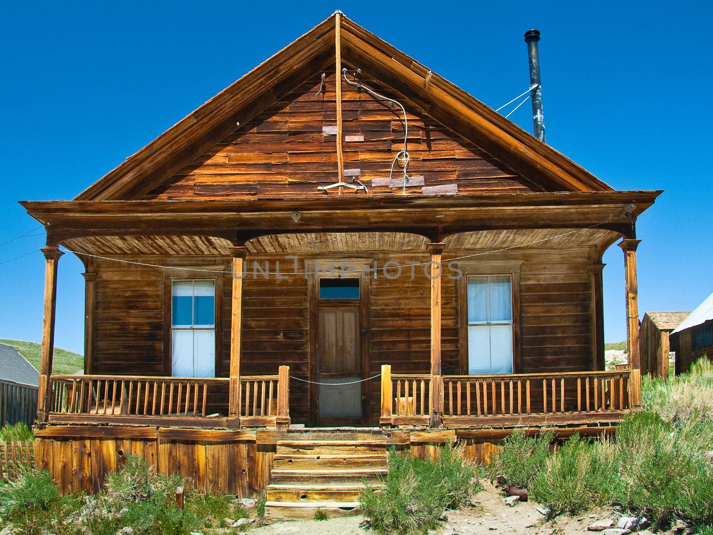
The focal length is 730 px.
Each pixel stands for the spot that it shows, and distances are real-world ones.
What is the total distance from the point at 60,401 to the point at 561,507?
737 centimetres

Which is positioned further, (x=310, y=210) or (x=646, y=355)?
(x=646, y=355)

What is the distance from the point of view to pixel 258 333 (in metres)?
13.1

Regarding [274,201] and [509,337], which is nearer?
[274,201]

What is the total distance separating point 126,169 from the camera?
473 inches

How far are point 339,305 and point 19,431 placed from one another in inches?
241

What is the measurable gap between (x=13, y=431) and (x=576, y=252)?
10603 millimetres

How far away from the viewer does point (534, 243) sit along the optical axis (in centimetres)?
1272

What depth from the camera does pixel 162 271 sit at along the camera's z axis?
42.9 ft

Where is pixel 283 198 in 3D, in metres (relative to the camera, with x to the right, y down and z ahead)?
(-1.07, -1.01, 10.77)

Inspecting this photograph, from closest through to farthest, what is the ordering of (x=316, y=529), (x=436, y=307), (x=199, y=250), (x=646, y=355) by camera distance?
(x=316, y=529) → (x=436, y=307) → (x=199, y=250) → (x=646, y=355)

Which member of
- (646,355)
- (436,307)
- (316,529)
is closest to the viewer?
(316,529)

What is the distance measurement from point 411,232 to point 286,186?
2.65 metres

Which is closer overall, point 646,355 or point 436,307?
point 436,307

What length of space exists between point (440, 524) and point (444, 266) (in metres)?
5.60

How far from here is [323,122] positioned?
1290 centimetres

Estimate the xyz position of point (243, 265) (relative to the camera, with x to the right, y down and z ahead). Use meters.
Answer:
(-1.84, -0.03, 11.91)

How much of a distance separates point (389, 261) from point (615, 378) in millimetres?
4264

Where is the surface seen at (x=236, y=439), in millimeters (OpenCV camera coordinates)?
(-1705, 2439, 10341)

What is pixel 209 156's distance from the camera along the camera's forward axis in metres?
12.7

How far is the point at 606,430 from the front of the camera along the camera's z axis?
10646mm

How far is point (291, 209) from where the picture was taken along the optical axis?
10947 millimetres

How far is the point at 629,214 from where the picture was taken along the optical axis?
36.0ft
